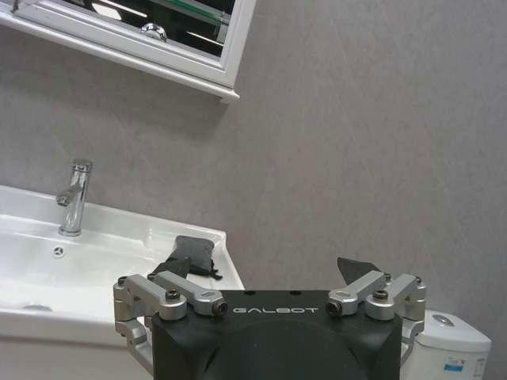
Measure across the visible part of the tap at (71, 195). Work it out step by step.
True size ≈ 19.2 cm
Edges: (64, 235), (78, 159)
Size in the image = √((78 - 64)² + (235 - 159)²) = 77 px
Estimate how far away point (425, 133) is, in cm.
104.3
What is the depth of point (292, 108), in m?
0.915
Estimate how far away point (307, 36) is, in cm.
88.9
